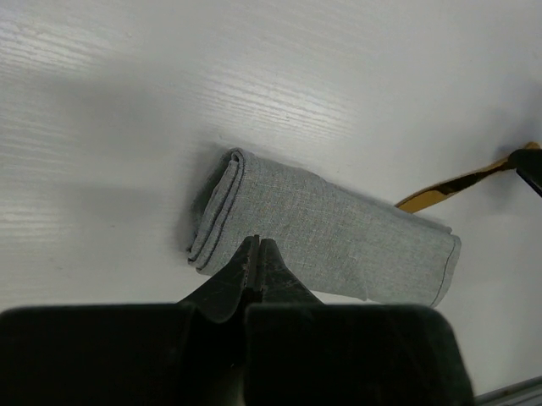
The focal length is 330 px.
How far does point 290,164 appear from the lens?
23.9 cm

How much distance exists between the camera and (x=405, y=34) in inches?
9.77

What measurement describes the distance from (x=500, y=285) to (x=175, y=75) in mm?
467

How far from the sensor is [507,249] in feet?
1.358

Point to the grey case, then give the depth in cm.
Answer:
[340, 237], 25.1 cm

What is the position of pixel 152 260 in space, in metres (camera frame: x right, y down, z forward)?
(-0.079, 0.035, 0.216)

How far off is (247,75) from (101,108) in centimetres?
8.7

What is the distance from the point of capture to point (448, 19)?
0.857 feet

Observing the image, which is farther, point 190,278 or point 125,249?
point 190,278

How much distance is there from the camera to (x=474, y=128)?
0.315m

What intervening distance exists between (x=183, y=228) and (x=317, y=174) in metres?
0.106

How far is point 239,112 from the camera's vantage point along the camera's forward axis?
211 mm

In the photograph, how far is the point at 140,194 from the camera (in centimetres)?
20.0

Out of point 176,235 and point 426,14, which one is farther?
point 426,14

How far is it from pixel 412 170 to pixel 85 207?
0.843ft

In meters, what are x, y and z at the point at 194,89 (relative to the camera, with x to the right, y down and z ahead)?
(-0.047, -0.070, 0.195)

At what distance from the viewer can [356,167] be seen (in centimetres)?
26.6

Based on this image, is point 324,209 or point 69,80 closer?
point 69,80
